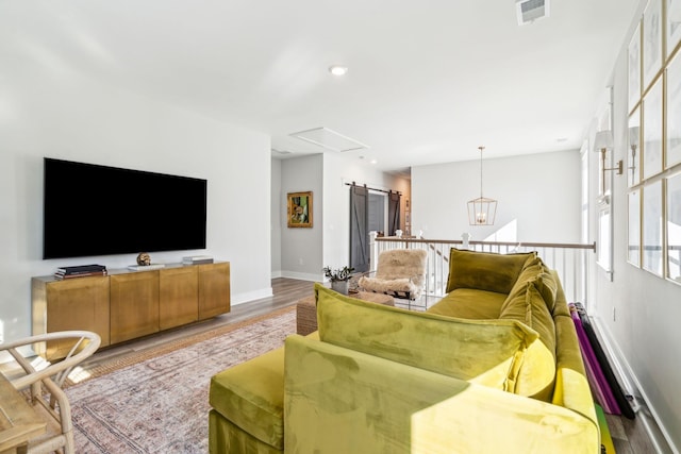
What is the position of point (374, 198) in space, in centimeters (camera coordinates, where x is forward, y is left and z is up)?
(837, -88, 75)

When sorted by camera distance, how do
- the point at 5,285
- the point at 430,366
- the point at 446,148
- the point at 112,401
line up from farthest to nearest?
the point at 446,148 → the point at 5,285 → the point at 112,401 → the point at 430,366

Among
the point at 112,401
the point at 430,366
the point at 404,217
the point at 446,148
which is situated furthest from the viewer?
the point at 404,217

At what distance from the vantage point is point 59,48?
259 cm

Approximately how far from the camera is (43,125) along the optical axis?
2.84 metres

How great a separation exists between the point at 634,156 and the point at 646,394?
1.51 m

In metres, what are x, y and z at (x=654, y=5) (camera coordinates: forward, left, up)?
(1.74, -1.70, 1.20)

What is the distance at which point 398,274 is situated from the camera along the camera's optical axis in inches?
165

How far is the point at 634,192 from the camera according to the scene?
83.7 inches

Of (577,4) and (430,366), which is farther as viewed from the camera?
(577,4)

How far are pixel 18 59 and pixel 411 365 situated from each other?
3814 mm

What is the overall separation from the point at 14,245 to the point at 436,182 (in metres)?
7.12

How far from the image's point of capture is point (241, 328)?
3.49 meters

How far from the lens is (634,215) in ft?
6.96

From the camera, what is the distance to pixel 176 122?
3.83 meters

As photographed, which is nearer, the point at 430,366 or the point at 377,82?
the point at 430,366

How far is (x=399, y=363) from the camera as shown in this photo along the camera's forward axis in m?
1.03

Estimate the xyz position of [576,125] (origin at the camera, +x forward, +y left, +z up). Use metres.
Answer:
(4.64, -3.42, 1.47)

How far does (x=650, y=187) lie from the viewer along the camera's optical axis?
1766 millimetres

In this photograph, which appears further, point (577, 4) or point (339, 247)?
point (339, 247)

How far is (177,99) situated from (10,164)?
62.5 inches

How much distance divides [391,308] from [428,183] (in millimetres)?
7022

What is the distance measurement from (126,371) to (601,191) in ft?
16.1
